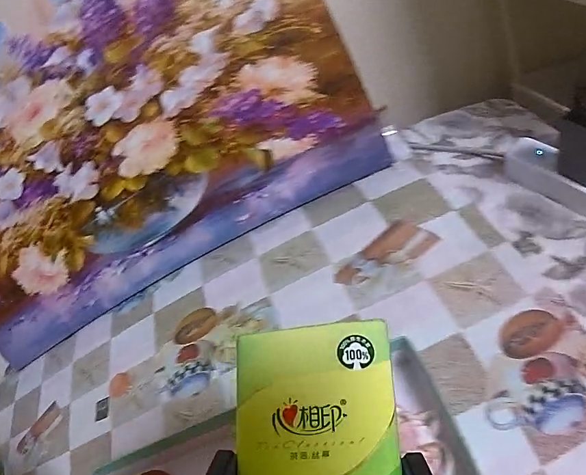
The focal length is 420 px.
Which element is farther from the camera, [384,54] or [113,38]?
[384,54]

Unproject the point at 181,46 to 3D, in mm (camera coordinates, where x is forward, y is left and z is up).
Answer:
(414, 119, 214)

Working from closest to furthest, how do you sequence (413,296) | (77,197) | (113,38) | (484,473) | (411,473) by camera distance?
(411,473), (484,473), (413,296), (113,38), (77,197)

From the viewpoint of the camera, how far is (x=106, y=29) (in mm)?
393

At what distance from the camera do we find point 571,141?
1.035ft

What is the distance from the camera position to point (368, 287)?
36.8cm

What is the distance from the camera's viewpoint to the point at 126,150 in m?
0.442

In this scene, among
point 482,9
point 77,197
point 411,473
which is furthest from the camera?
point 482,9

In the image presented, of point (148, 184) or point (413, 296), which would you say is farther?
point (148, 184)

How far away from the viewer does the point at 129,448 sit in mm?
337

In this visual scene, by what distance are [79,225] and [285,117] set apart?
26.6 cm

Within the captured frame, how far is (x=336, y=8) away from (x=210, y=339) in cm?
41.9

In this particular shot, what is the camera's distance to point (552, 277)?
0.998ft

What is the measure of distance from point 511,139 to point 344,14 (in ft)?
0.831

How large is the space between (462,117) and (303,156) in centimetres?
23.0

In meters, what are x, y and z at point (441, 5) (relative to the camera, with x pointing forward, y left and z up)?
(0.490, -0.189, 0.332)

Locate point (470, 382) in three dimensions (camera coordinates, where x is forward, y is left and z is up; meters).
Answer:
(0.269, -0.128, -0.099)

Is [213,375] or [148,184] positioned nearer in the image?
[213,375]

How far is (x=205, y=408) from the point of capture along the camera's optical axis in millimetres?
338

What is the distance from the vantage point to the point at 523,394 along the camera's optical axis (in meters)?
0.246

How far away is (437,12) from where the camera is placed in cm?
49.5

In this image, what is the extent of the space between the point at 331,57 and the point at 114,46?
0.233 meters

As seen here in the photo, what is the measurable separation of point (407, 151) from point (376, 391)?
437mm
